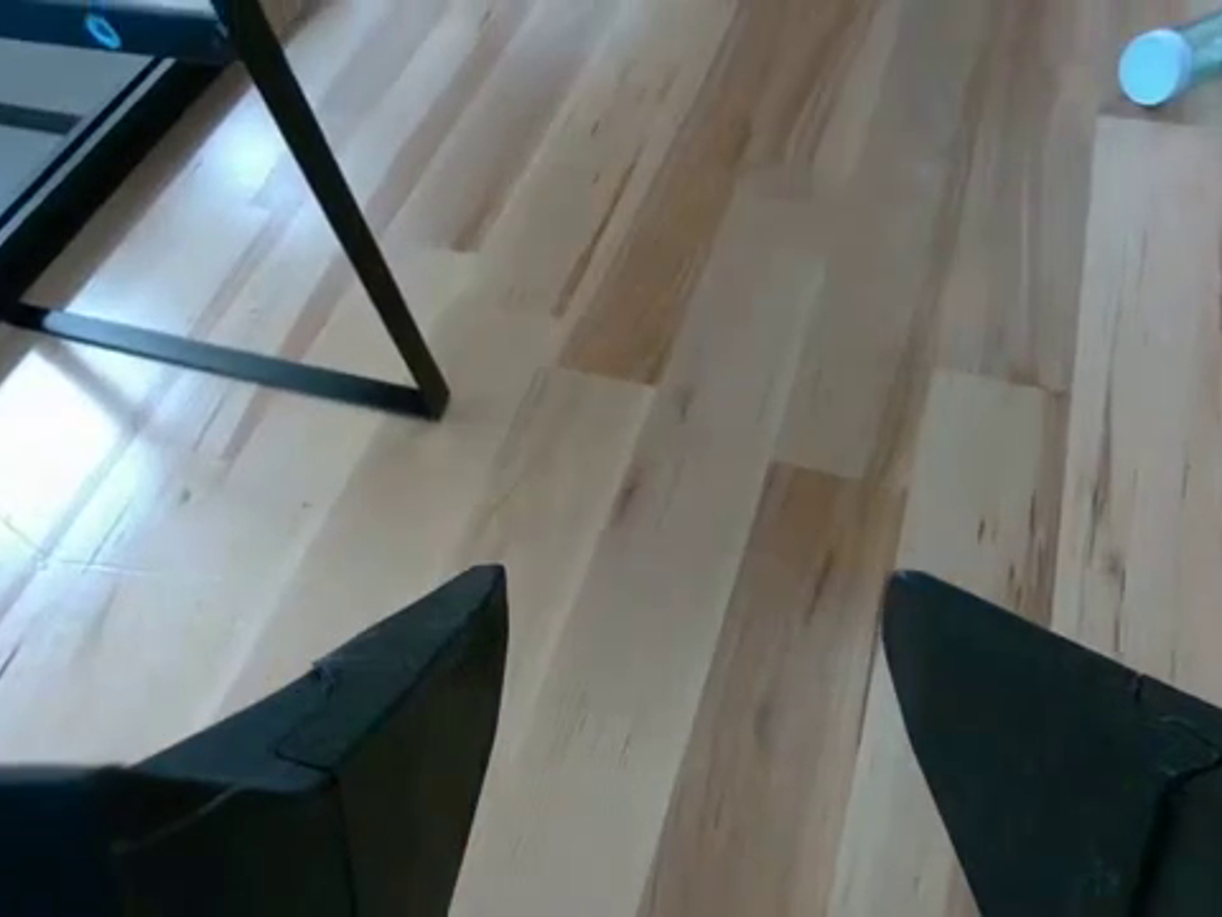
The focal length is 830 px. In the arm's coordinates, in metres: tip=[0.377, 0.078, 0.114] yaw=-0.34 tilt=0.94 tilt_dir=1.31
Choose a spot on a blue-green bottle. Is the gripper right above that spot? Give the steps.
Blue-green bottle: at (1177, 54)
Where the gripper would land: (732, 799)
Gap right in the image ≈ 0.187 m
Gap up in the image ≈ 0.259 m
Image right, in the arm's axes = (cos(yaw), sin(yaw)) = (cos(-0.34), sin(-0.34)) = (0.943, -0.333)
Image up, in the arm's axes = (-sin(yaw), cos(yaw)) = (0.333, 0.943)
Move = gap right · image right + gap up · image up = 0.187 · (0.943, -0.333) + 0.259 · (0.333, 0.943) = (0.263, 0.182) m
New position = tip + move = (0.377, 0.078) + (0.263, 0.182) = (0.640, 0.260) m
Length of the move = √(0.263² + 0.182²) = 0.320 m
Lined up (within 0.02 m)? 0.320 ≥ 0.02, so no
